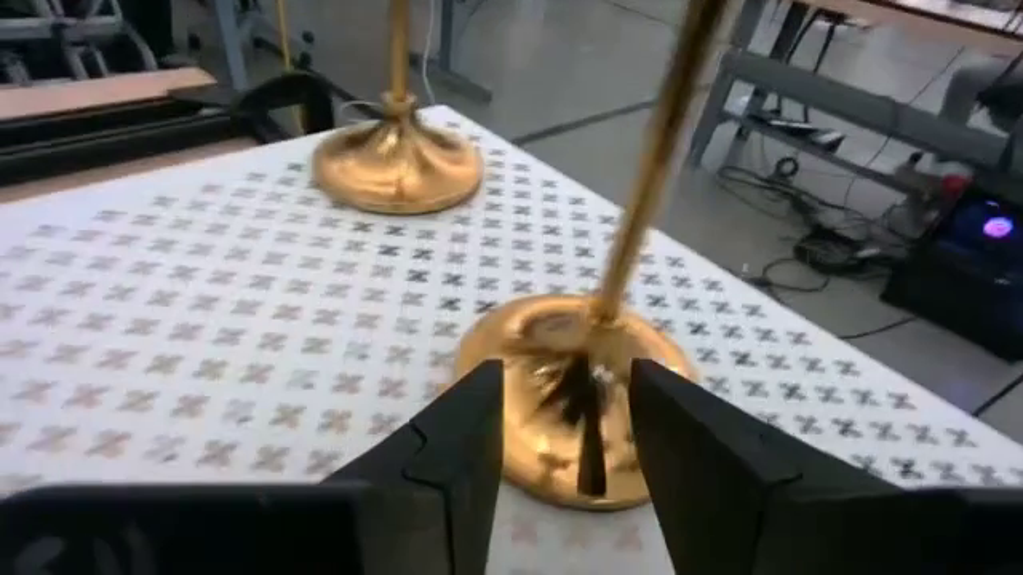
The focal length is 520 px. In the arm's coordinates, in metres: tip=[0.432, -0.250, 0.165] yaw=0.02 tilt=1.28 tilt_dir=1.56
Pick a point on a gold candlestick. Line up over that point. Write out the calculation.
Gold candlestick: pixel (584, 392)
Where the gripper would land: (553, 424)
Error right in the picture ≈ 0.007 m
Error up in the picture ≈ 0.008 m
Picture right, in the arm's axes = (cos(yaw), sin(yaw)) = (cos(0.02), sin(0.02)) = (1.000, 0.020)
Picture up, in the arm's axes = (-sin(yaw), cos(yaw)) = (-0.020, 1.000)
Move = error right × picture right + error up × picture up = 0.007 × (1.000, 0.020) + 0.008 × (-0.020, 1.000) = (0.007, 0.008) m
Goal = tip + move = (0.432, -0.250) + (0.007, 0.008) = (0.439, -0.242) m
Distance to move = √(0.007² + 0.008²) = 0.011 m
Lined up before the move (within 0.02 m)? 0.011 < 0.02, so yes
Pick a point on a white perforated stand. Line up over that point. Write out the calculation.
White perforated stand: pixel (210, 342)
Where the gripper would land: (553, 424)
Error right in the picture ≈ -0.088 m
Error up in the picture ≈ 0.022 m
Picture right, in the arm's axes = (cos(yaw), sin(yaw)) = (cos(0.02), sin(0.02)) = (1.000, 0.020)
Picture up, in the arm's axes = (-sin(yaw), cos(yaw)) = (-0.020, 1.000)
Move = error right × picture right + error up × picture up = -0.088 × (1.000, 0.020) + 0.022 × (-0.020, 1.000) = (-0.088, 0.020) m
Goal = tip + move = (0.432, -0.250) + (-0.088, 0.020) = (0.344, -0.230) m
Distance to move = √((-0.088)² + 0.020²) = 0.090 m
Lined up before the move (within 0.02 m)? 0.090 ≥ 0.02, so no
